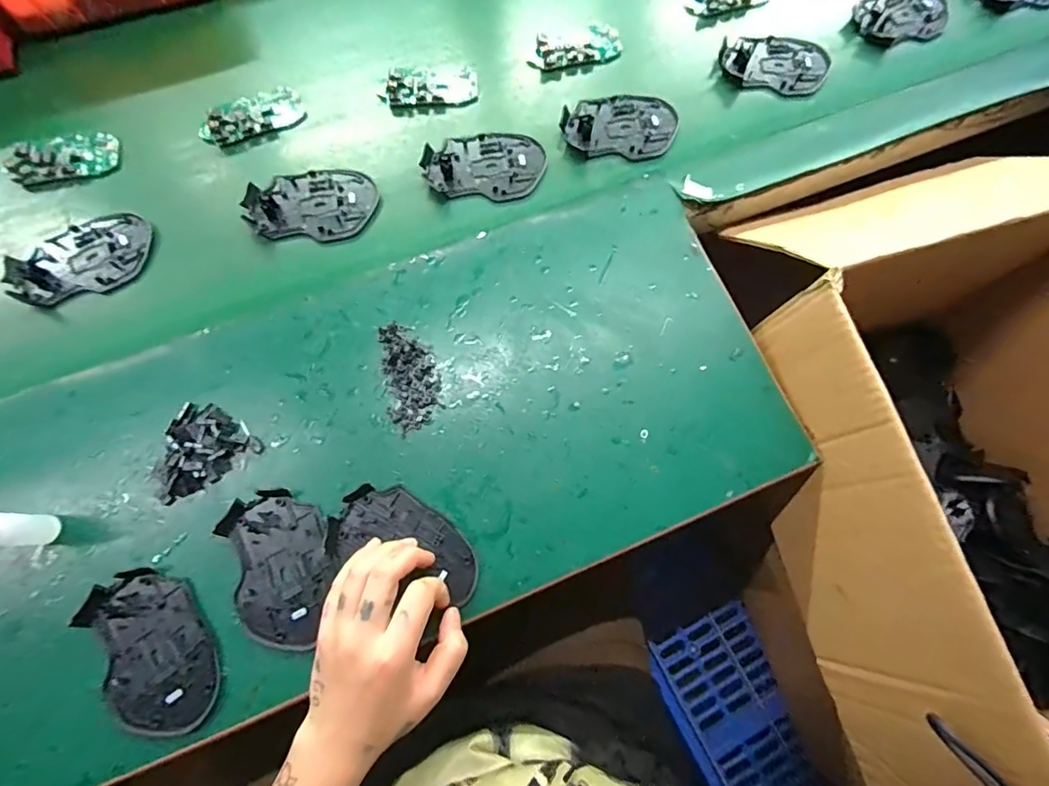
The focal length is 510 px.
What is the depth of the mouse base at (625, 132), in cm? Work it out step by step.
Opposite edges: (559, 121), (676, 132)
True size ~ 11.6 cm
Apparent size = sqrt((676 - 559)**2 + (132 - 121)**2) = 118 px
Distance = focal length * true size / apparent size = 510 * 11.6 / 118 = 50.1 cm
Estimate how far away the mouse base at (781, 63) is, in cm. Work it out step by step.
Opposite edges: (718, 52), (827, 75)
True size ~ 11.7 cm
Apparent size = sqrt((827 - 718)**2 + (75 - 52)**2) = 111 px
Distance = focal length * true size / apparent size = 510 * 11.7 / 111 = 53.8 cm
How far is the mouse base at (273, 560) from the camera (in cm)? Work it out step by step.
Opposite edges: (278, 488), (278, 649)
True size ~ 12.0 cm
Apparent size = 649 - 488 = 161 px
Distance = focal length * true size / apparent size = 510 * 12.0 / 161 = 38.0 cm
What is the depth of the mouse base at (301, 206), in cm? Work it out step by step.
Opposite edges: (239, 203), (380, 202)
True size ~ 13.0 cm
Apparent size = sqrt((380 - 239)**2 + (203 - 202)**2) = 141 px
Distance = focal length * true size / apparent size = 510 * 13.0 / 141 = 47.0 cm
